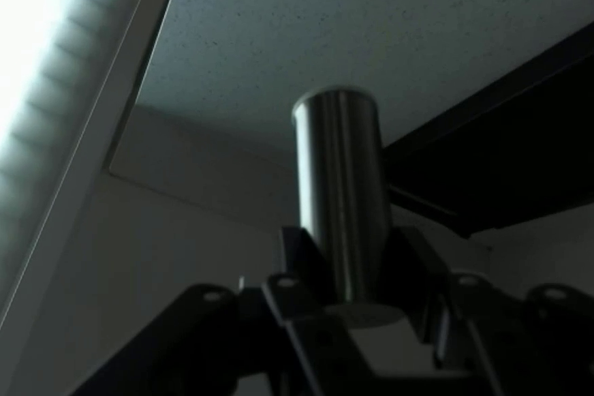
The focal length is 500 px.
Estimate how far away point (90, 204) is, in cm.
63.6
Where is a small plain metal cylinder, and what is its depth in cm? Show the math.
Position in the image: (342, 181)
Edges: (336, 88), (353, 326)
Span in pixels = √((353 - 336)² + (326 - 88)²) = 239 px
Physical span ≈ 8.4 cm
Depth = focal length · physical span / span in pixels = 500 · 8.4 / 239 = 17.6 cm
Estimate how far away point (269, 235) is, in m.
0.704
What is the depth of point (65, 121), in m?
0.715
